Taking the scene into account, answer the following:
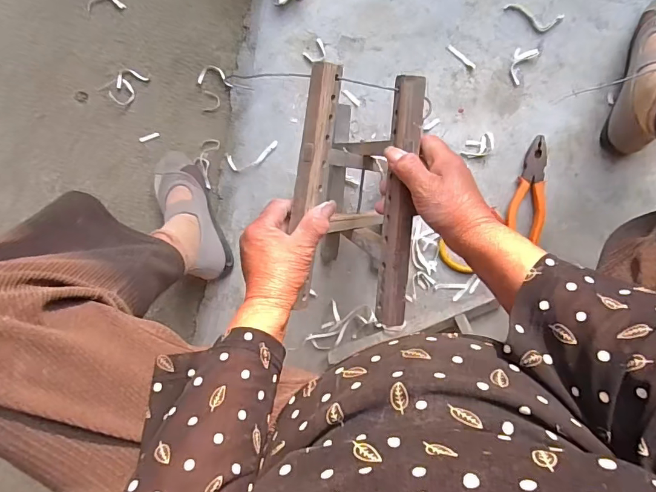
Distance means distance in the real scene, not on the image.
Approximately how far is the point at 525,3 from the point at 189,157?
60.3 cm

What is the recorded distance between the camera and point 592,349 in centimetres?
27.5

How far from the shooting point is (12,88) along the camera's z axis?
0.819 m

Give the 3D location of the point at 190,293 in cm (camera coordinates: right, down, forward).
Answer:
(-24.5, 8.4, 78.6)

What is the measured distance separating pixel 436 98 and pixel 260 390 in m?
0.532

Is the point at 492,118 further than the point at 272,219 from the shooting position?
Yes

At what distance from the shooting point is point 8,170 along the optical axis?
0.836 meters

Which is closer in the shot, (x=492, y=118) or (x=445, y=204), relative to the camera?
(x=445, y=204)

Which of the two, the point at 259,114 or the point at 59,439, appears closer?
the point at 59,439

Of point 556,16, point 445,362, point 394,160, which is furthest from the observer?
point 556,16

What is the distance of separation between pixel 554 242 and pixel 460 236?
0.386 metres

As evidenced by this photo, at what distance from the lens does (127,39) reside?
77.6 cm

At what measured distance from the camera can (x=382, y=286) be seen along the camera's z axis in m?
0.444

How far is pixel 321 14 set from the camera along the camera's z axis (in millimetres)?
692

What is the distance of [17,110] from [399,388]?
898 millimetres

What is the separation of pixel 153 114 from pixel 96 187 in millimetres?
170

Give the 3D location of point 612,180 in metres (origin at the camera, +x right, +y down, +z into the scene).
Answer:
(0.447, -0.104, 0.666)

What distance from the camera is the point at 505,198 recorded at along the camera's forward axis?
2.220ft

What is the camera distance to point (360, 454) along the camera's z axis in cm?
22.6

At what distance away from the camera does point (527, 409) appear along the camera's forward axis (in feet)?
0.853

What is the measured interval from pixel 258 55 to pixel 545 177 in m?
0.503

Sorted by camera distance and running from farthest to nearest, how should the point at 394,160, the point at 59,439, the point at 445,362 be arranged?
the point at 394,160 > the point at 59,439 > the point at 445,362

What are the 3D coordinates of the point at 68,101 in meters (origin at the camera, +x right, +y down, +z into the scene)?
(-0.475, -0.265, 0.793)
